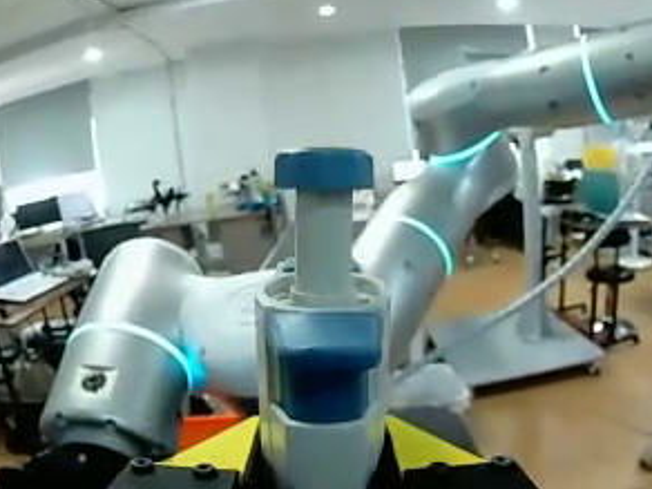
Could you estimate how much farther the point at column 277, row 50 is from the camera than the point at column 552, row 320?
2.47 metres more distance.
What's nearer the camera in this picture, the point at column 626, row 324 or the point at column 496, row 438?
That's the point at column 496, row 438.
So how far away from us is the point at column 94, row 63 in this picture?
Somewhere near 4.40 metres.
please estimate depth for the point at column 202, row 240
Roughly 4.13 metres.
